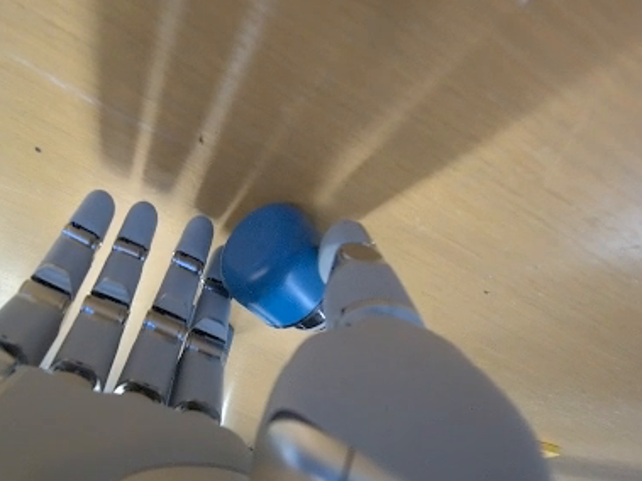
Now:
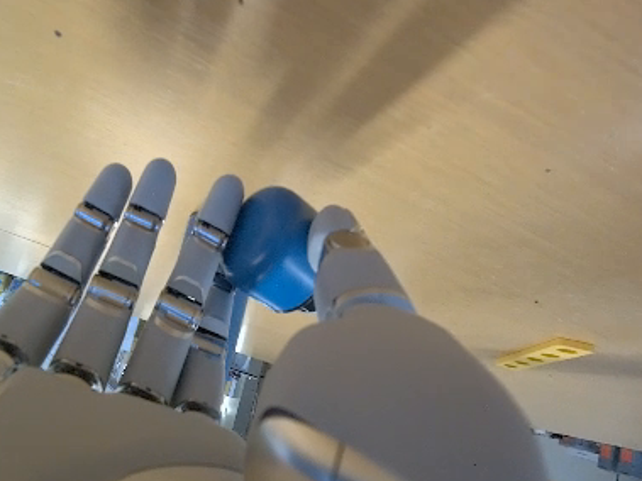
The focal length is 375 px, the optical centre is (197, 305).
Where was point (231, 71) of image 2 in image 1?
[195, 192]
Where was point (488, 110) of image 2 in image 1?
[426, 241]
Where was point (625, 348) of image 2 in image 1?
[589, 451]
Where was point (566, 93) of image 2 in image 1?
[490, 234]
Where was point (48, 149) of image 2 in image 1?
[26, 240]
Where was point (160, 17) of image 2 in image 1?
[130, 146]
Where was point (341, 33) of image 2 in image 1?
[290, 171]
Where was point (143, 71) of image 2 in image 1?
[116, 185]
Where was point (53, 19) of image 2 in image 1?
[33, 138]
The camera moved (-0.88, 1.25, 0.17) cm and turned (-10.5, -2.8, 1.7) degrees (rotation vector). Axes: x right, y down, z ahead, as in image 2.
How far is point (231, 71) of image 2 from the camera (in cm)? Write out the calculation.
Same point in image 1: (195, 192)
Lens distortion: small, but non-square pixels can throw off triangulation
Depth by eye ≈ 15.7 cm
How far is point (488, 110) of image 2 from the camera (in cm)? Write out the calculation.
Same point in image 1: (426, 241)
Lens distortion: small, but non-square pixels can throw off triangulation
Depth by eye ≈ 13.6 cm
